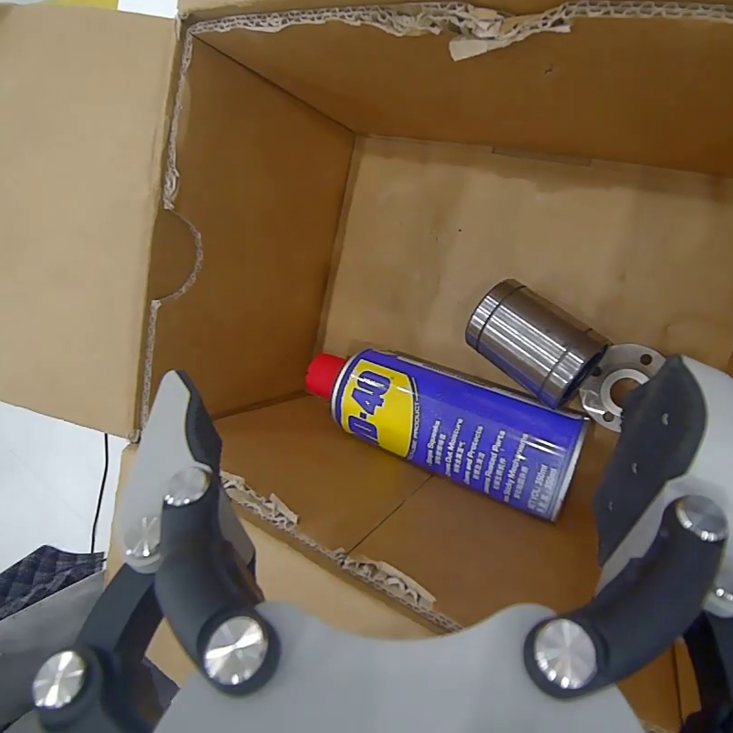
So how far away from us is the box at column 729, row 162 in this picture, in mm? about 206 millimeters
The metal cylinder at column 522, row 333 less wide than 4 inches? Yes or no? yes
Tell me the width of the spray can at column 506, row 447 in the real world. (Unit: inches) about 2.4 inches
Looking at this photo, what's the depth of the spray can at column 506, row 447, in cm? about 24.5 centimeters
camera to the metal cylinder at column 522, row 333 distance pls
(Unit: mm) about 240 millimeters
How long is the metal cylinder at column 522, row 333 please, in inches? about 2.8 inches
